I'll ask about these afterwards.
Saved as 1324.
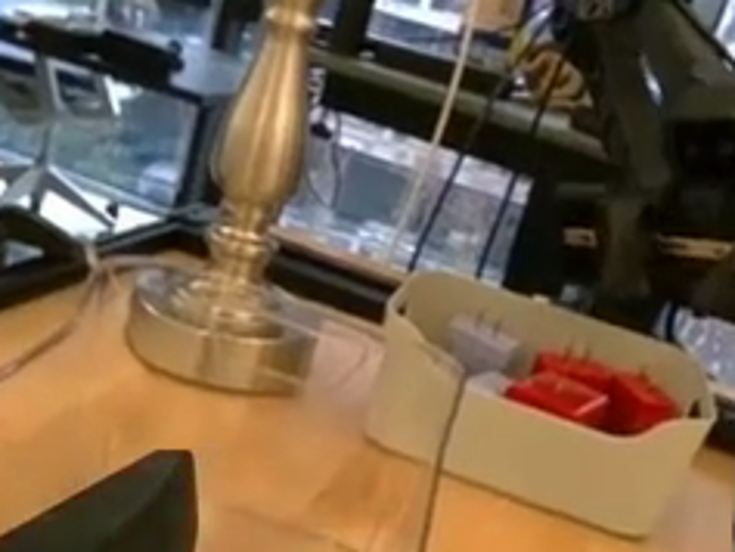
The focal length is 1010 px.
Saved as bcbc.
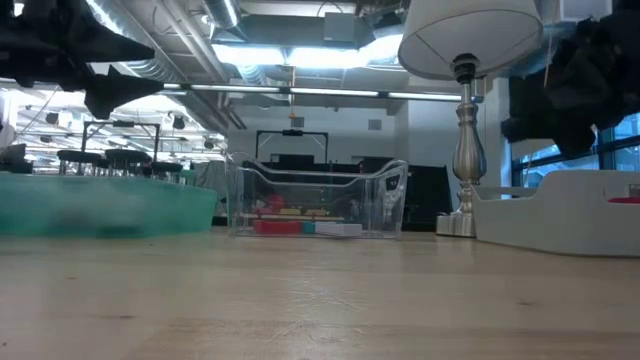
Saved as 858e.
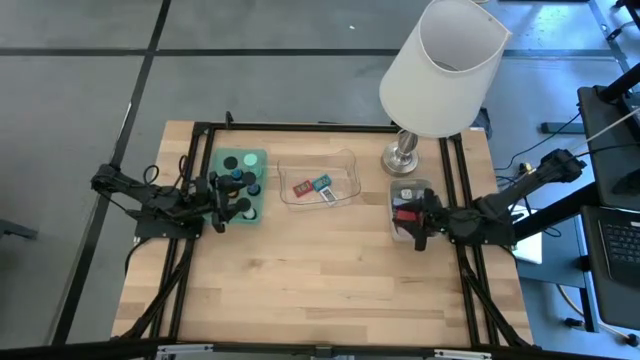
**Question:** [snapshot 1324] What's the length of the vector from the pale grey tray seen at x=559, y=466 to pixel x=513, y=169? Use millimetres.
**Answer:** As the crow flies, the pale grey tray seen at x=559, y=466 to pixel x=513, y=169 is 708 mm.

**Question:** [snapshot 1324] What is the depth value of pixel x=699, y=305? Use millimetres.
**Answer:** The camera depth at pixel x=699, y=305 is 513 mm.

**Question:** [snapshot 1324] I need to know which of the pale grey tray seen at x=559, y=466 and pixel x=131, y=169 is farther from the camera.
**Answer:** Seen from the camera, of the pale grey tray seen at x=559, y=466 and pixel x=131, y=169 the further one is pixel x=131, y=169.

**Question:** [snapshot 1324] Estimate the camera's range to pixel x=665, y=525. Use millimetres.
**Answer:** The distance between the lens and pixel x=665, y=525 is 593 mm.

